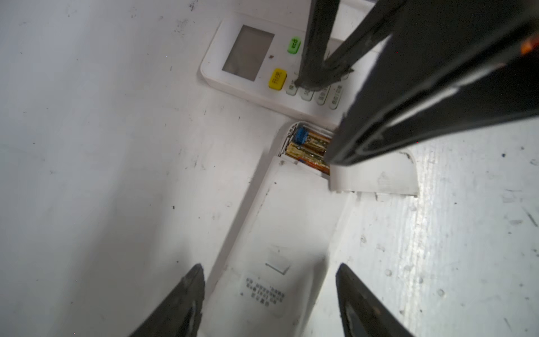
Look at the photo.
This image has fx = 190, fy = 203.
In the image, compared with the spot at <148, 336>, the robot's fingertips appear higher.
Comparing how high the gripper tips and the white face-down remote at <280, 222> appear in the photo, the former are lower.
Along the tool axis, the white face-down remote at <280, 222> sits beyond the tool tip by 0.022 m.
